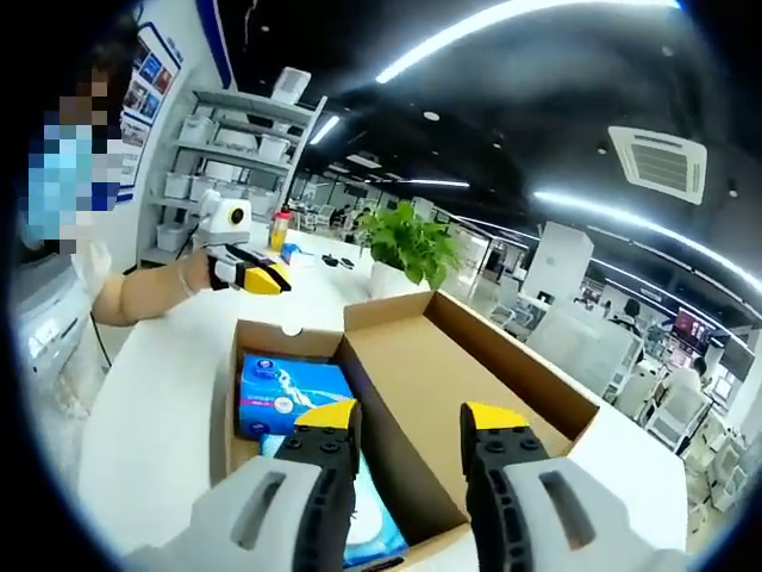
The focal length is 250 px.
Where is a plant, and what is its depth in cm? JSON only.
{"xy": [417, 247], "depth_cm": 74.2}
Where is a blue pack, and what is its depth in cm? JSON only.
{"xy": [281, 390], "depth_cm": 22.9}
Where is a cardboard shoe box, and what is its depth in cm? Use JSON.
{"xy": [417, 354], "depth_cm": 30.8}
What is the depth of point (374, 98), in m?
2.744
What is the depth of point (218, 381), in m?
0.256
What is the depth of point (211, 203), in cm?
25.3
